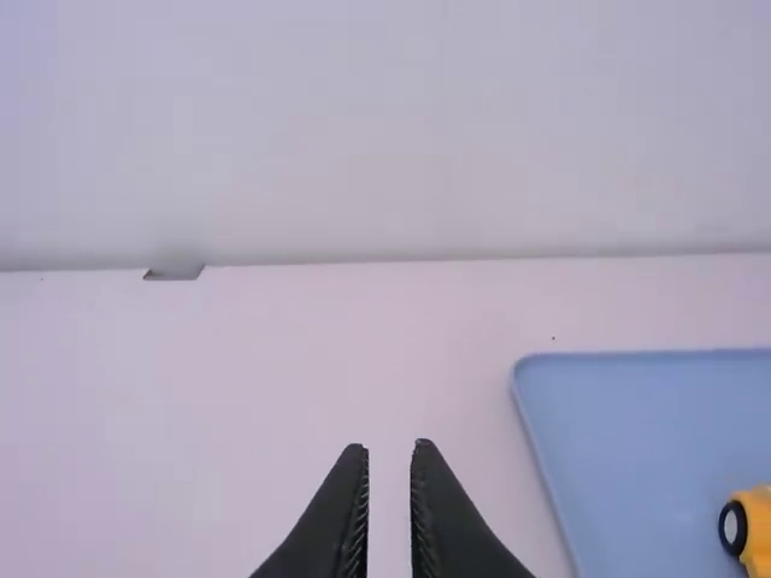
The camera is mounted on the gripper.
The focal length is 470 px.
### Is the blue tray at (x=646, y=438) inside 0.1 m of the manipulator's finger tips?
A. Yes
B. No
B.

